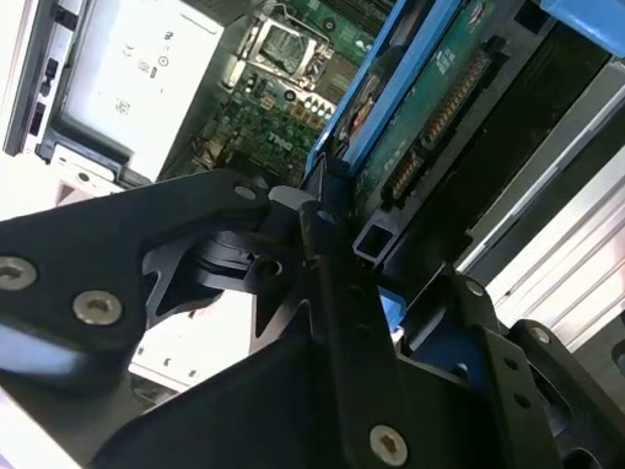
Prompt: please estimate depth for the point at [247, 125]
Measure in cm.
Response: 49.0 cm.

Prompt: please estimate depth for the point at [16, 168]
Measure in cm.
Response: 56.6 cm.

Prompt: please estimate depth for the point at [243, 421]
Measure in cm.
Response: 6.9 cm.

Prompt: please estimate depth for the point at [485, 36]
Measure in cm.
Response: 10.6 cm.

